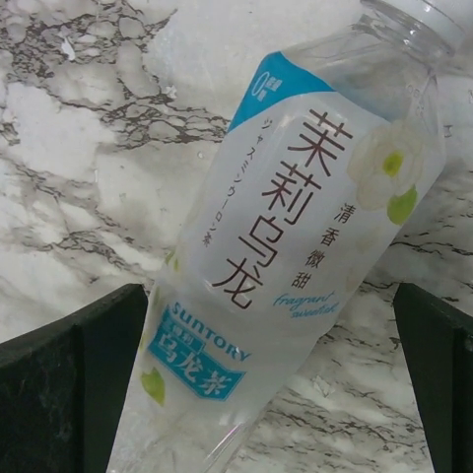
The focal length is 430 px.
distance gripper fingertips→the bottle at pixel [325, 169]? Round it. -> ~6 cm
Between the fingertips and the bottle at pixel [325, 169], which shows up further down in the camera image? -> the fingertips
